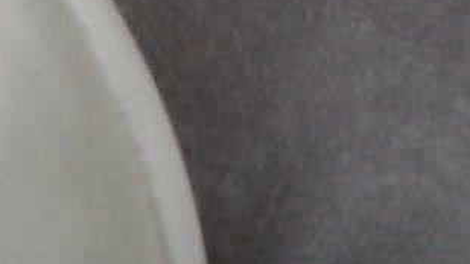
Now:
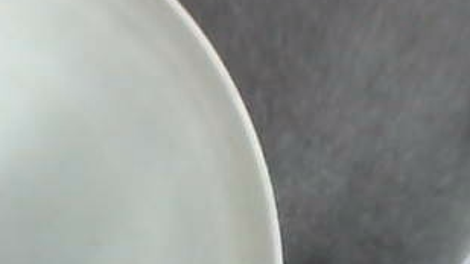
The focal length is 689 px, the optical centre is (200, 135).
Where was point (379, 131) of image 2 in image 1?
[467, 7]
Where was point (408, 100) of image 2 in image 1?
out of view
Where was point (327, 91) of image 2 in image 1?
out of view
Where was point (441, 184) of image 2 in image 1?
out of view
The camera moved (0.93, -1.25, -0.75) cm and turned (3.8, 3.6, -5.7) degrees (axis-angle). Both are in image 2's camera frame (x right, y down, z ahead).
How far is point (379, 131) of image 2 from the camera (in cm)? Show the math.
Same point in image 1: (467, 7)
Lens distortion: small
With the camera's turn undone = (467, 7) rotated by (-3.8, -3.6, 5.7) degrees = (425, 80)
Disparity in y = 80 - 131 = -51 px
Pixels from centre = 80 - 135 = -55 px
Depth = (focal length * move down - pixels from centre * move ahead) / disparity = (689 * (-1.25) - (-55) * (-0.75)) / (-51) = (-861.25 - 41.25) / (-51) = -902.5 / (-51) = 17.7 cm
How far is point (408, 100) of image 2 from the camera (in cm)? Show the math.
Same point in image 1: out of view, so can't triangulate
Depth by eye ~ 17.9 cm
